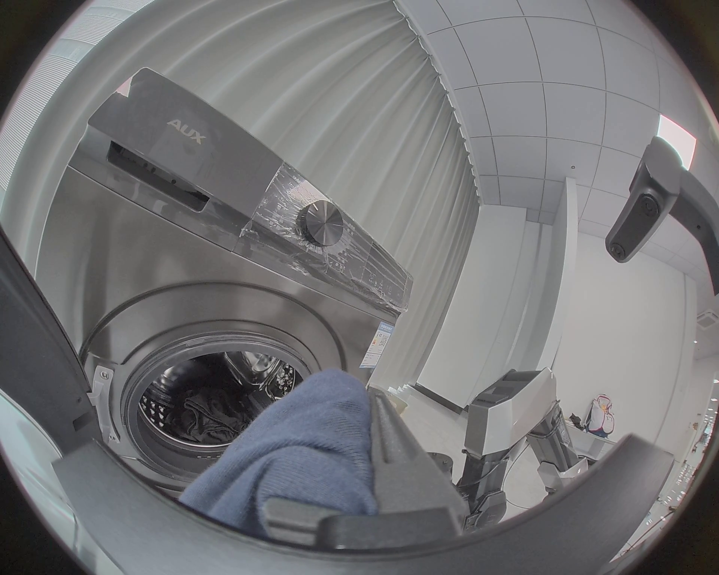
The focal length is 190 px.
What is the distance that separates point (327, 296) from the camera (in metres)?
0.279

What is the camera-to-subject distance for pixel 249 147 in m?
0.158

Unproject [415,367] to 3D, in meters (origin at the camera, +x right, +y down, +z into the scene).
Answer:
(0.681, 0.980, 2.204)

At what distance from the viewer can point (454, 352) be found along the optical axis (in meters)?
2.273

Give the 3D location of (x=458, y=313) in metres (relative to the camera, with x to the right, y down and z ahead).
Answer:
(1.316, 0.356, 2.396)

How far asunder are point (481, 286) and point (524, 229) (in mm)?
1083

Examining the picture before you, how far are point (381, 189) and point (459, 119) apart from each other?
1571mm

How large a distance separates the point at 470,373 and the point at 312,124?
2751 millimetres

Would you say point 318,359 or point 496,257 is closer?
point 318,359

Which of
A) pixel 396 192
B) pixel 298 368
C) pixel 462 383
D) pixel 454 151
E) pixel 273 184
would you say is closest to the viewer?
pixel 273 184

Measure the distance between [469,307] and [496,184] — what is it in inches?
67.10

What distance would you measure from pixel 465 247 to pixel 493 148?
1303 mm

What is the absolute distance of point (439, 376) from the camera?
2275mm

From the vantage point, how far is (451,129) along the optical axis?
1.439 m

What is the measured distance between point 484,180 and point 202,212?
3.033 m

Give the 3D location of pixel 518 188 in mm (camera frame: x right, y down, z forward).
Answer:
(2073, -1275, 1899)

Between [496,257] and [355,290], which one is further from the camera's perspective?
[496,257]

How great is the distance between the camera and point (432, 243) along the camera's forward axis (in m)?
1.645

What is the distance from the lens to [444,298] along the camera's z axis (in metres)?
2.273

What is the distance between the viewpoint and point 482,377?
2.005 metres

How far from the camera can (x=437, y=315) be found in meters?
2.229

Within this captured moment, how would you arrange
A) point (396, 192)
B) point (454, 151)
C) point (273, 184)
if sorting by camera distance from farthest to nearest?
point (454, 151), point (396, 192), point (273, 184)

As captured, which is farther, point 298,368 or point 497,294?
point 497,294
